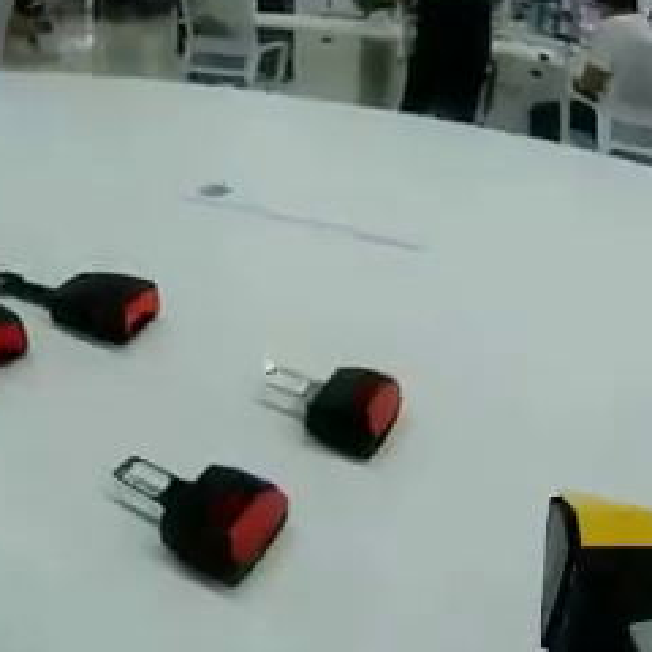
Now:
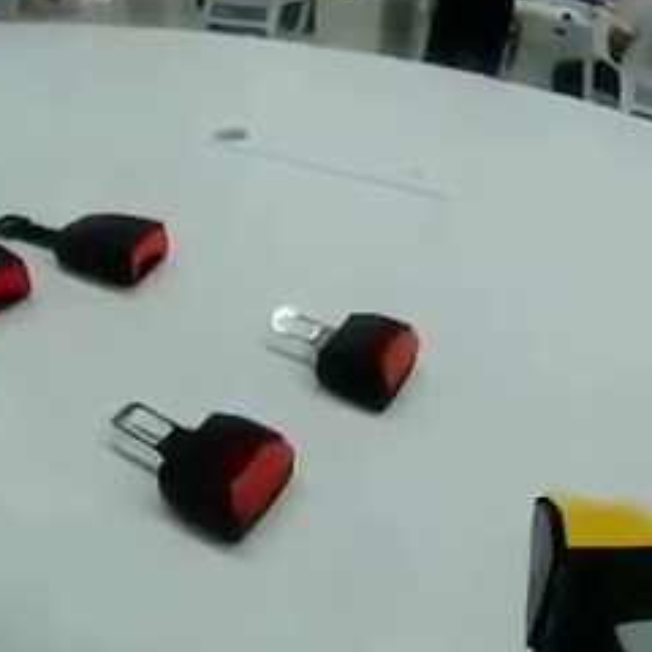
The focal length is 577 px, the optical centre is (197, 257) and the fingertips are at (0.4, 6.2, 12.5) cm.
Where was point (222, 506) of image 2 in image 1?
[221, 552]
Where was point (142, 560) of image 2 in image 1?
[140, 608]
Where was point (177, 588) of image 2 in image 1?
[174, 634]
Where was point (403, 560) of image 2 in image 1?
[393, 600]
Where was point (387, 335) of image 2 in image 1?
[371, 387]
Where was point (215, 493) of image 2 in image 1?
[213, 540]
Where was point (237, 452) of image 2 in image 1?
[234, 501]
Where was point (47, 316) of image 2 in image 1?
[44, 372]
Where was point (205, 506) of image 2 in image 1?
[203, 553]
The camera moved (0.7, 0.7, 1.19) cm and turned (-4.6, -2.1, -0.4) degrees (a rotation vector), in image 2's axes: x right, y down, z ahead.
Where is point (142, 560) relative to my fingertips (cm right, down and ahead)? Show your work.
Match in image 1: (140, 608)
Lens distortion: too large to triangulate
Estimated depth: about 22.1 cm
Right of the camera: about -2.3 cm
Down from the camera: about 13.0 cm
From the fingertips = (right, down, depth) - fingertips = (-2.3, 13.0, 22.1) - (0.4, 6.2, 12.5) = (-2.7, 6.8, 9.6) cm
Between the fingers? no
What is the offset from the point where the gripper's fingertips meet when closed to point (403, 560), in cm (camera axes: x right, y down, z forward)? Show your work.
Match in image 1: (393, 600)
Lens distortion: too large to triangulate
Estimated depth: about 21.4 cm
Right of the camera: about 9.0 cm
Down from the camera: about 13.2 cm
From the fingertips = (right, down, depth) - fingertips = (9.0, 13.2, 21.4) - (0.4, 6.2, 12.5) = (8.6, 7.0, 8.9) cm
Between the fingers? no
